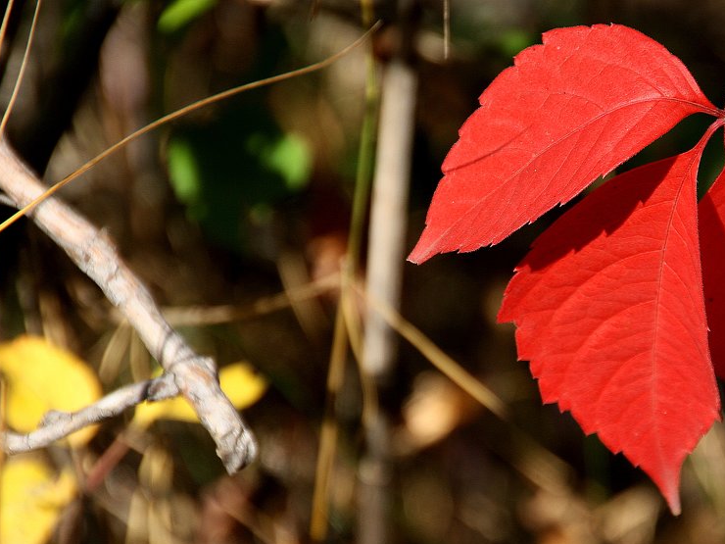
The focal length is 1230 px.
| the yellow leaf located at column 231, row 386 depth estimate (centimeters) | 36.5 |
